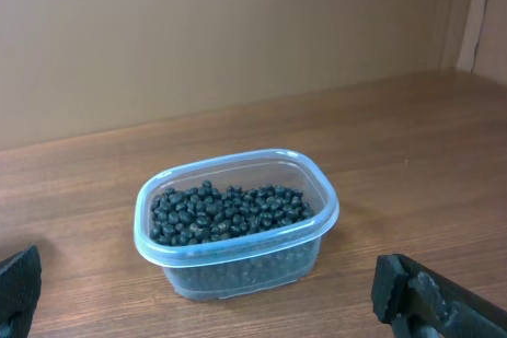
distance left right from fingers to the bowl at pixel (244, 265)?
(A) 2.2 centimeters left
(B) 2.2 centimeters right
(B)
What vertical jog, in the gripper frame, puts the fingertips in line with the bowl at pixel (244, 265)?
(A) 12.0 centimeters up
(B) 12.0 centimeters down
(B)
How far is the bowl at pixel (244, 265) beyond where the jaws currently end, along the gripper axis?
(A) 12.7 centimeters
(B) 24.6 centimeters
(A)
